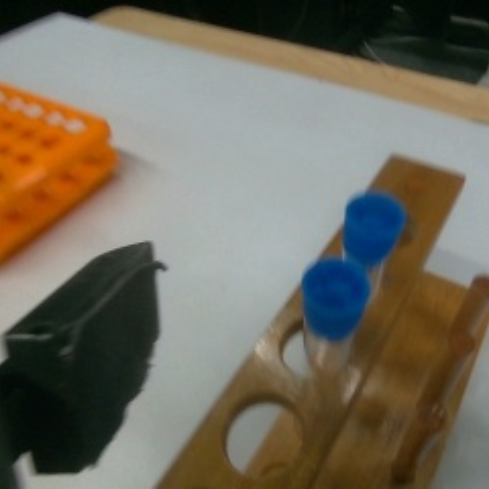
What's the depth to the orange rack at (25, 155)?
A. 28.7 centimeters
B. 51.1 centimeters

A

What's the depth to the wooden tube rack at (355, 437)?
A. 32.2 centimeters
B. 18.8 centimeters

B

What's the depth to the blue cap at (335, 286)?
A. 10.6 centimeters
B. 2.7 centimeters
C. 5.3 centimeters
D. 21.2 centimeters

A

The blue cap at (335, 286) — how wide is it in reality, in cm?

1.5 centimeters

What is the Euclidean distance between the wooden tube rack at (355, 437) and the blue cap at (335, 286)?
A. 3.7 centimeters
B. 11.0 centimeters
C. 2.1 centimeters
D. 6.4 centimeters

B

